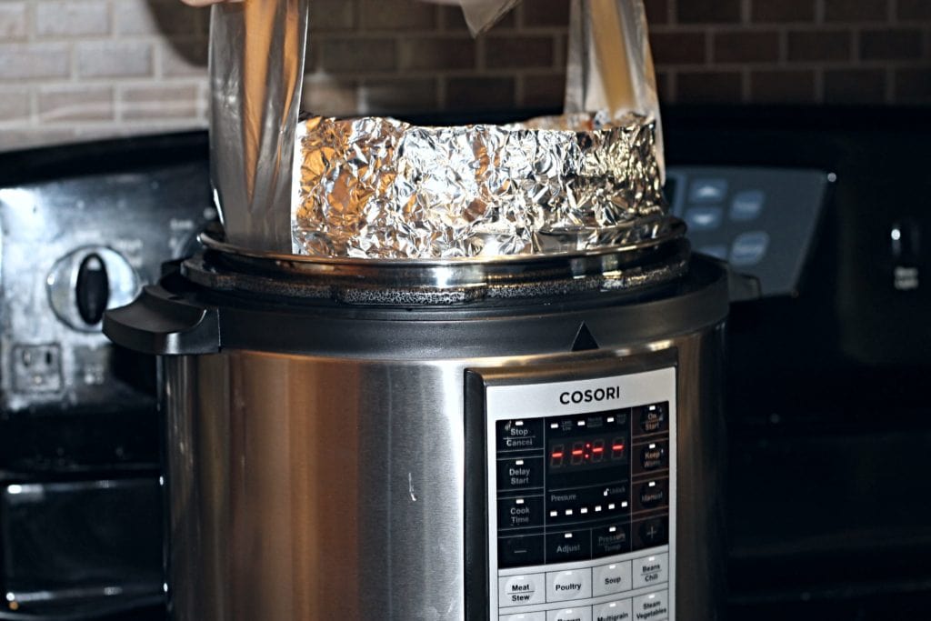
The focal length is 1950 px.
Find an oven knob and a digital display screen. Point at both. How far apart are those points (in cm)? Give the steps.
Oven knob: pixel (90, 285), depth ~ 112.4 cm
Digital display screen: pixel (586, 452), depth ~ 92.9 cm
Gap in the image plane ~ 28.6 cm
Depth gap = 112.4 - 92.9 = 19.5 cm
Total distance = sqrt(gap in the image plane**2 + depth gap**2) = sqrt(28.6**2 + 19.5**2) = 34.6 cm
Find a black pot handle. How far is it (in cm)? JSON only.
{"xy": [164, 325], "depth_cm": 94.2}
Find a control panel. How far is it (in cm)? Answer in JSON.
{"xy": [751, 217], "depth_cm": 117.7}
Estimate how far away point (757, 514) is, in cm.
116.5
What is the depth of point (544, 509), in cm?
92.7
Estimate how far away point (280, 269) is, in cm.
95.7
